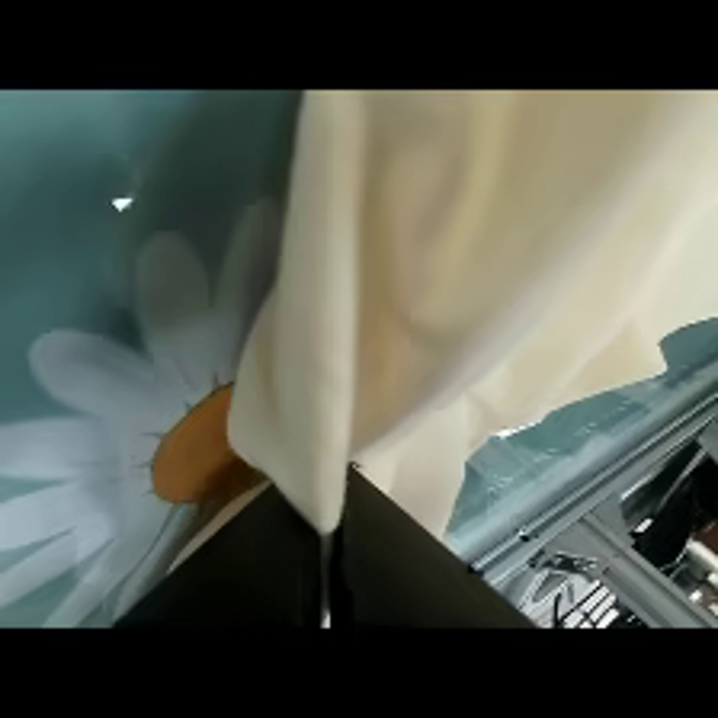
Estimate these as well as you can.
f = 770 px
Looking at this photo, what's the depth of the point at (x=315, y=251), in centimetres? 15.1 cm
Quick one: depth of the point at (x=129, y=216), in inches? 4.8 in
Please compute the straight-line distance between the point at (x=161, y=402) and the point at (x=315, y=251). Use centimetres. 4.3 cm
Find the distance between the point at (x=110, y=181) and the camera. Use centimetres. 11.6 cm
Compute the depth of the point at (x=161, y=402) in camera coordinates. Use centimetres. 15.6 cm
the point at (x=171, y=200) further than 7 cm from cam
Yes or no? yes
